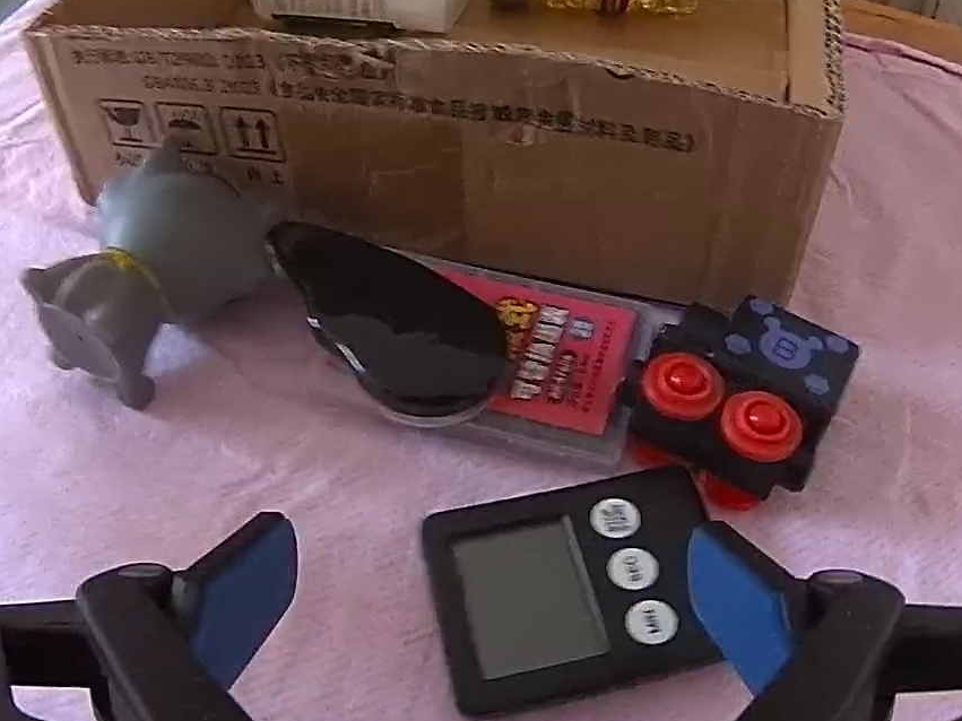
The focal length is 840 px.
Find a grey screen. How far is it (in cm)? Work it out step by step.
Pixel: (581, 601)
Edges: (466, 613), (590, 585)
Size in the image = √((590 - 466)² + (613 - 585)²) = 127 px
Real size ≈ 2.8 cm
Depth = focal length × real size / size in the image = 840 × 2.8 / 127 = 18.5 cm
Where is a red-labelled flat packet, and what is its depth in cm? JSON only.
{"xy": [556, 354], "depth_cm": 23.0}
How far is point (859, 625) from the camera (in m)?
0.080
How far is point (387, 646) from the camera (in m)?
0.184
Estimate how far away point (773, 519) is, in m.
0.205
